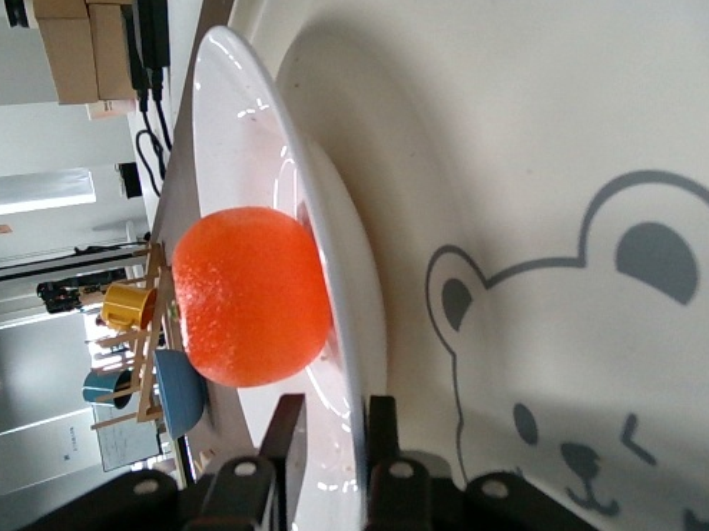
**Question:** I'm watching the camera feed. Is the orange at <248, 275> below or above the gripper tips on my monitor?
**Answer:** In the camera image, the orange at <248, 275> is above the gripper tips.

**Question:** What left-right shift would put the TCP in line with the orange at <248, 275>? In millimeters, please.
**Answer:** The lateral move that lines the hand up with the orange at <248, 275> is 36 mm left.

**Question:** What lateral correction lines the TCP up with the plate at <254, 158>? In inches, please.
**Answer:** The left/right gap between the gripper fingers and the plate at <254, 158> measures 1.8 in left.

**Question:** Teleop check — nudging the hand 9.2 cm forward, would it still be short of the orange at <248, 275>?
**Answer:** no

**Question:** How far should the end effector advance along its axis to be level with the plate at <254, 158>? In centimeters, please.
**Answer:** The axial distance from the jaws to the plate at <254, 158> is 11.0 cm.

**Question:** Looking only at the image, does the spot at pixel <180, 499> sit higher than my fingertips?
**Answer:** No.

